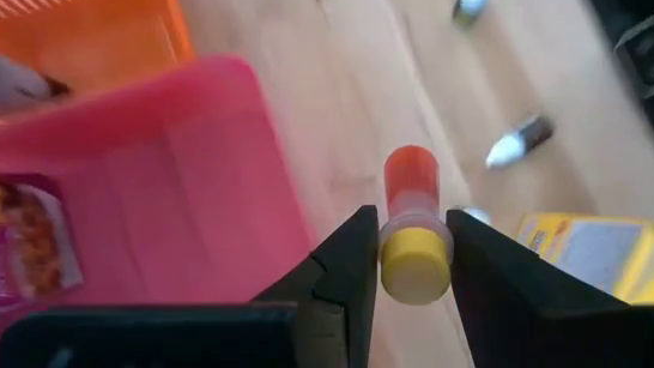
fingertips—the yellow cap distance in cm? 2.6cm
